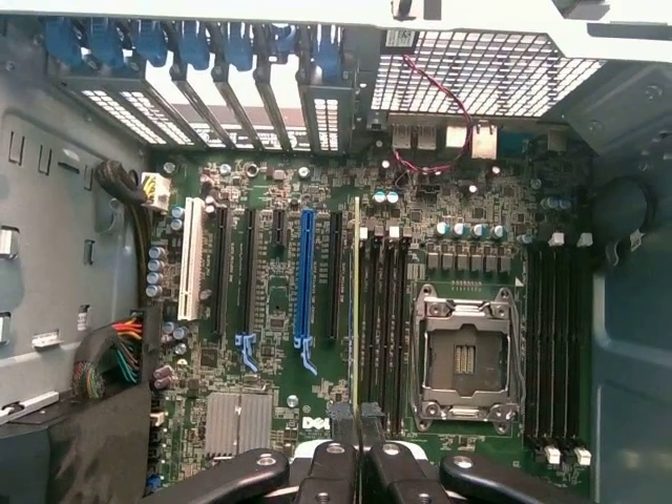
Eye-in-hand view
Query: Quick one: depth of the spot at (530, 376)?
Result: 0.292 metres
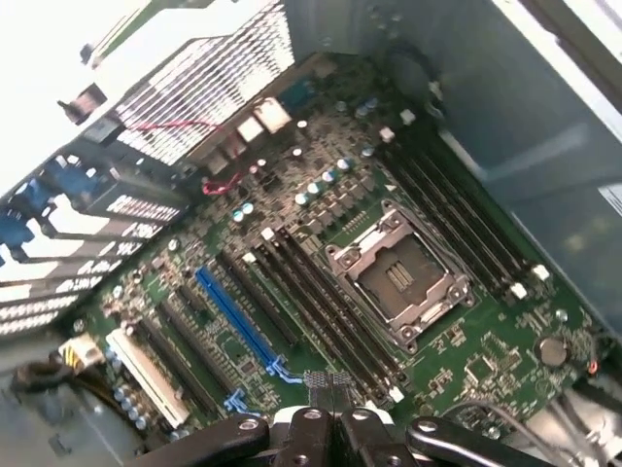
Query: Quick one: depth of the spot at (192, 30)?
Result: 0.156 metres
